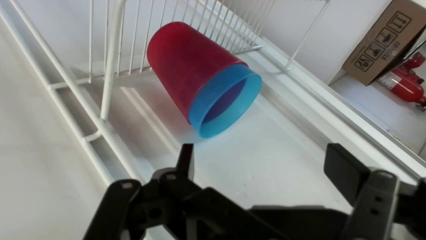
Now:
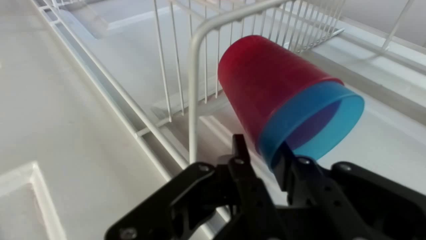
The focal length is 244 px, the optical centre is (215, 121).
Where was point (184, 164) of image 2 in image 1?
[96, 119]
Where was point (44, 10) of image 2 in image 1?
out of view
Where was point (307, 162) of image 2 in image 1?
on the gripper
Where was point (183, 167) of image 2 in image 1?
[95, 122]
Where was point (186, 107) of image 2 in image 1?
[109, 75]
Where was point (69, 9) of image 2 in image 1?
out of view
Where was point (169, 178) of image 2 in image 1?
[77, 129]
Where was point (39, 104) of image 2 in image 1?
out of view
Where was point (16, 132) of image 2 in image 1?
out of view
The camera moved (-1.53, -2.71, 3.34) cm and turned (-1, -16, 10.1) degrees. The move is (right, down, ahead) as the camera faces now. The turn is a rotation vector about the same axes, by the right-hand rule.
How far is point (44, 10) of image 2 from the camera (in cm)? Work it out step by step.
Same point in image 1: out of view, so can't triangulate
Estimated depth ≈ 41.6 cm
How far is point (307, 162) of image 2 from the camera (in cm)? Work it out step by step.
Same point in image 1: it moves with the camera, so can't triangulate
Estimated depth ≈ 12.6 cm
